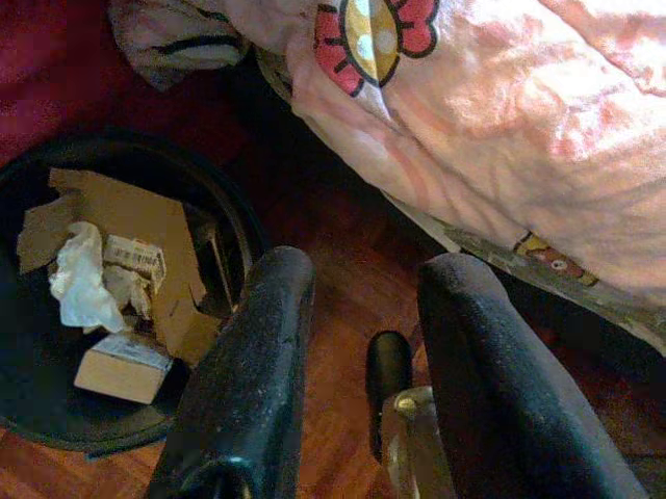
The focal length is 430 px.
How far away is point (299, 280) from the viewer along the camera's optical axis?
0.086 metres

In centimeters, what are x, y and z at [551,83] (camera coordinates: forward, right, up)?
(25.1, 13.3, 9.9)

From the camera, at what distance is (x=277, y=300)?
7.4cm

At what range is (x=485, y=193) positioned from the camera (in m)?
0.318

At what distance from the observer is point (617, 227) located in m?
0.284

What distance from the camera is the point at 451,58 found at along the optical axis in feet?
0.863

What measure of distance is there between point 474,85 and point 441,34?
0.037 meters

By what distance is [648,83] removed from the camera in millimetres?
253

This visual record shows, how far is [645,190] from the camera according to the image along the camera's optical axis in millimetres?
253

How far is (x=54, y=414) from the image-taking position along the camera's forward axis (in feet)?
1.356

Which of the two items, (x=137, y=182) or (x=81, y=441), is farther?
(x=137, y=182)

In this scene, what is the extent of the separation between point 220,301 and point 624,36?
41.5 cm

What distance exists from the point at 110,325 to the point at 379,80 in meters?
0.421

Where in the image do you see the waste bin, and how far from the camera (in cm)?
[63,415], 41.6 cm

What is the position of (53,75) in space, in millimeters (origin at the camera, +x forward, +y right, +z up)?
(372, -243, 153)

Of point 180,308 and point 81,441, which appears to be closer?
point 81,441

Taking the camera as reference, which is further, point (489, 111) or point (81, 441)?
point (81, 441)

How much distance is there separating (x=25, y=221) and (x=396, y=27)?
0.398 m
